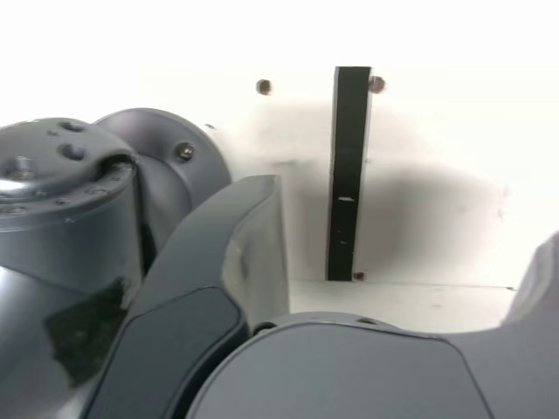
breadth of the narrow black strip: 0.020 m.
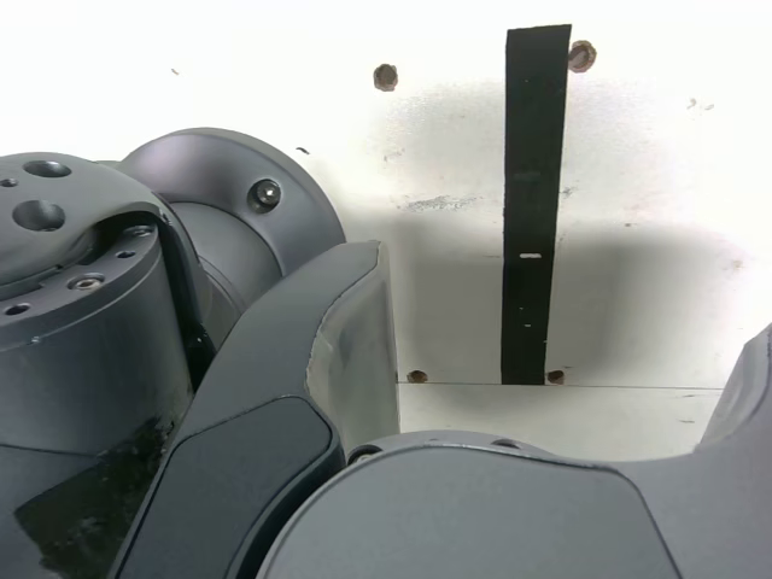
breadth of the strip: 0.020 m.
